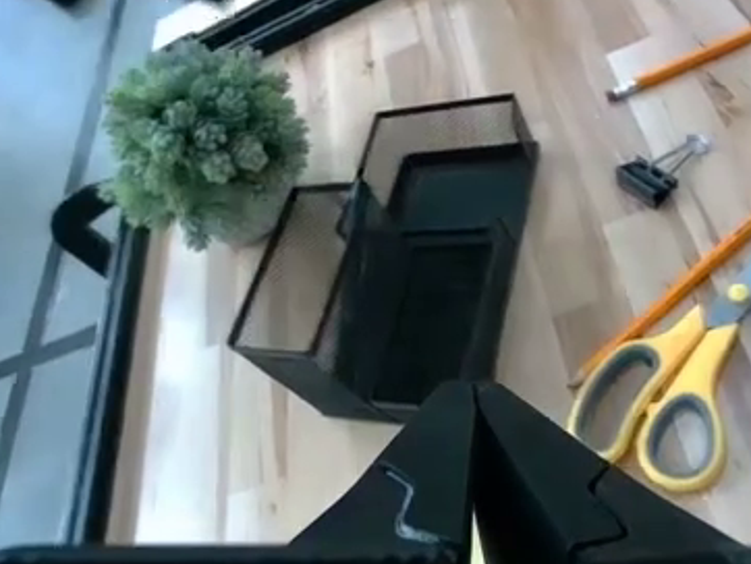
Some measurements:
Operator: To push the scissors away from the gripper, which side of it should your hand go on, right or left, as seen from the camera?
Robot: left
Operator: Which way should the camera turn, right or left, for the scissors to still be visible after whatever is at the centre of the current view has left the frame?
Robot: right
